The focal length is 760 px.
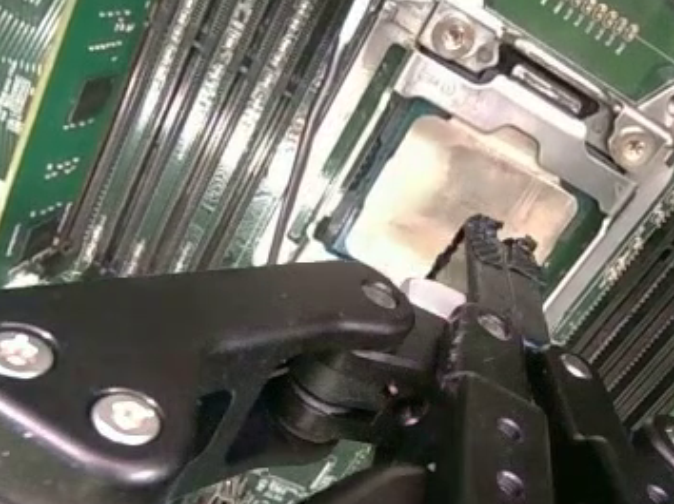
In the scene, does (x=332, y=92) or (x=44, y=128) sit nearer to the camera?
(x=44, y=128)

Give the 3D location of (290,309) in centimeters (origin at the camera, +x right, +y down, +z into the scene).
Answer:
(-0.6, 0.8, 10.0)

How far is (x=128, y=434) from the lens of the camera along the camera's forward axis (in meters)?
0.069

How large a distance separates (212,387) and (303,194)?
0.094 metres

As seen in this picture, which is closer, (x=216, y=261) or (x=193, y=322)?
(x=193, y=322)

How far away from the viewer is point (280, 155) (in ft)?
0.574

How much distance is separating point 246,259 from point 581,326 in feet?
0.282

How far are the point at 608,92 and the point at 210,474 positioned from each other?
0.115 m

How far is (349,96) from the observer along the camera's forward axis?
0.548ft

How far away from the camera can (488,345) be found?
0.114 metres

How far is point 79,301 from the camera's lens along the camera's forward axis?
84 millimetres

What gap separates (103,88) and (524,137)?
86 millimetres

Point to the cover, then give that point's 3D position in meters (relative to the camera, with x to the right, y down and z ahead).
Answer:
[541, 80], at (0.043, -0.036, 0.159)

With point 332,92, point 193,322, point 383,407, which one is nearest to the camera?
point 193,322

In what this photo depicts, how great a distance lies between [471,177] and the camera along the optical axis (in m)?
0.167

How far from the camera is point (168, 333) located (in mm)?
85

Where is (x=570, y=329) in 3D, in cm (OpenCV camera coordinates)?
(6.0, 2.0, 18.9)

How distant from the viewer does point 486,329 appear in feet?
0.390
